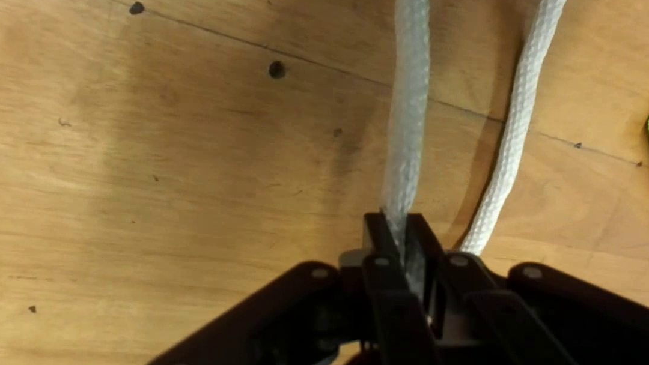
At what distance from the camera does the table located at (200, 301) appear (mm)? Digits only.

262

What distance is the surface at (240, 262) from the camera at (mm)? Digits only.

261

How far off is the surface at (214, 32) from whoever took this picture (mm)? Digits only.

212

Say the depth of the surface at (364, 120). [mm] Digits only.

254

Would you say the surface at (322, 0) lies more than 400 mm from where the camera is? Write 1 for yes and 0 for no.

0

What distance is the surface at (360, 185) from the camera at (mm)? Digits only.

269

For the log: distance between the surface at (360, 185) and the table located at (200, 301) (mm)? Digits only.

119

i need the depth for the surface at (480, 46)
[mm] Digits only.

262

